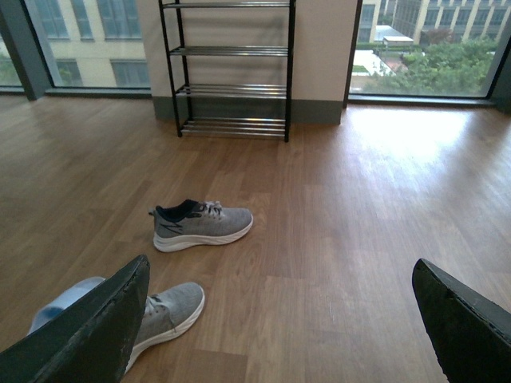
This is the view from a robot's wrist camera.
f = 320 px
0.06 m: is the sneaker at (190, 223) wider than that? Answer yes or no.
yes
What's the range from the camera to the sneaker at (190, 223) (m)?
0.81 m
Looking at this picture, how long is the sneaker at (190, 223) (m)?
0.27 m
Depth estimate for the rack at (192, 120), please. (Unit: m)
1.66 m
